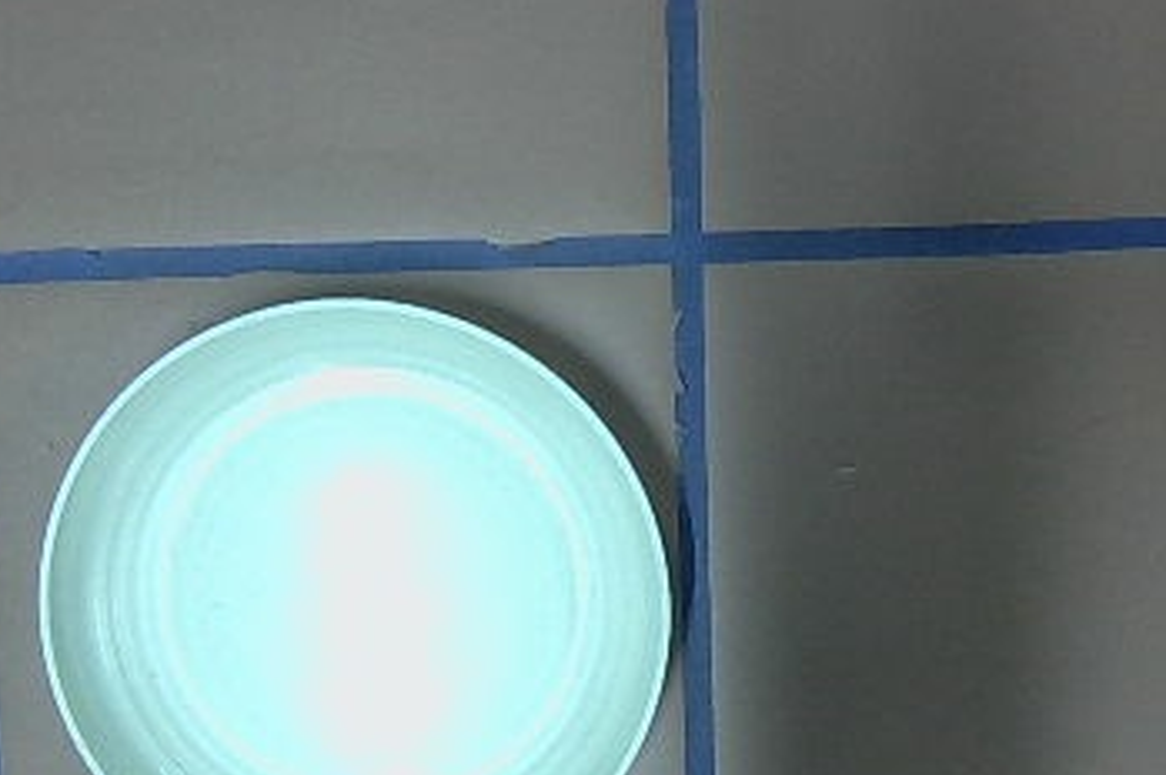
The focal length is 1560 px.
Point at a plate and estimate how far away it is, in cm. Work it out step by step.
Location: (355, 556)
Edge pixels: (44, 540), (667, 662)
Size in pixels = √((667 − 44)² + (662 − 540)²) = 635 px
Real size ≈ 19.8 cm
Depth = focal length × real size / size in pixels = 1560 × 19.8 / 635 = 48.6 cm
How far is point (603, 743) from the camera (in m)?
0.504
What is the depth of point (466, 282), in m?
0.495
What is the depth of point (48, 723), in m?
0.515
